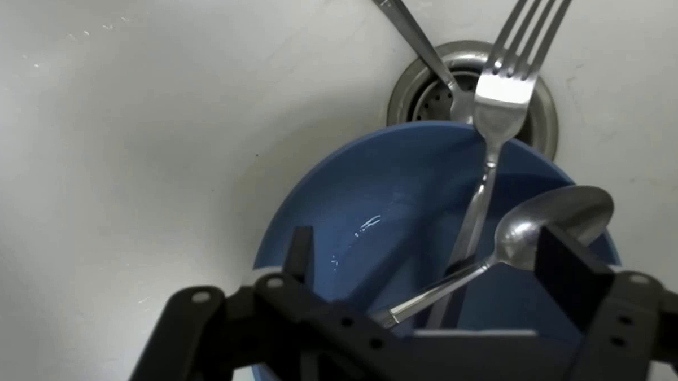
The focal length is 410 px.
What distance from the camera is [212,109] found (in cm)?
24.5

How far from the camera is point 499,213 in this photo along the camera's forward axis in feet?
0.719

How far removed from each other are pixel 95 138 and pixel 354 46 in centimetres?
16.0

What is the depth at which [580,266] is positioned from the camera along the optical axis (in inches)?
5.05

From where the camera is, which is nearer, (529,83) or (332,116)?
(529,83)

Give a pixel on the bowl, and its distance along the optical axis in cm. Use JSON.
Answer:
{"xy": [392, 172], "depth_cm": 21.7}

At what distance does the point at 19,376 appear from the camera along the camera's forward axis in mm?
220

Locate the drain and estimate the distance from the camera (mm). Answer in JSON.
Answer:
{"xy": [428, 102], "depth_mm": 265}

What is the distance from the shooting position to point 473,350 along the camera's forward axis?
0.090 metres

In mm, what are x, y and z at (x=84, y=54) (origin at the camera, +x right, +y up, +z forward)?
(-142, 76, 235)

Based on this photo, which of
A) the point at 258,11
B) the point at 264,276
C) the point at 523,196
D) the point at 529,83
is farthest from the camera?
the point at 258,11

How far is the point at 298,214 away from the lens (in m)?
0.191

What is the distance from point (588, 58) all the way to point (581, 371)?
25.7 cm

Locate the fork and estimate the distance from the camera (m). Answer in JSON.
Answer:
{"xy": [504, 99], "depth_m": 0.180}

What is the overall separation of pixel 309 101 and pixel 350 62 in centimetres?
3.6

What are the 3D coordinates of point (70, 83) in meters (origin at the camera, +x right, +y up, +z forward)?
(-0.150, 0.060, 0.235)

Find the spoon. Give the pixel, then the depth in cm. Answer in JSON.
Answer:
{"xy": [549, 210], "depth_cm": 17.7}

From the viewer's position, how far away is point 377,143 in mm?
191

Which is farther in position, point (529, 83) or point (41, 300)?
point (41, 300)

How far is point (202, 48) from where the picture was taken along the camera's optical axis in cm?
24.7

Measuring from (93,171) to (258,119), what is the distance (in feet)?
0.313
